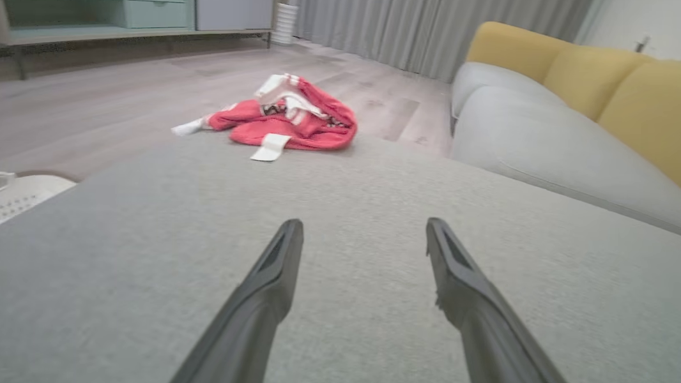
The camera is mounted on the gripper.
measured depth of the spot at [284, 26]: 308 cm
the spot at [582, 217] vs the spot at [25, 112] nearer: the spot at [582, 217]
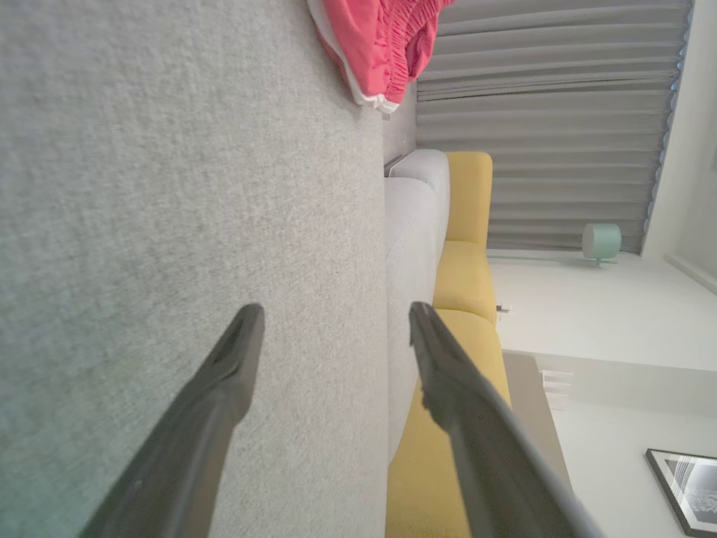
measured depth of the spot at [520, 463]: 6 cm
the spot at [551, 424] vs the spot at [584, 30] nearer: the spot at [551, 424]
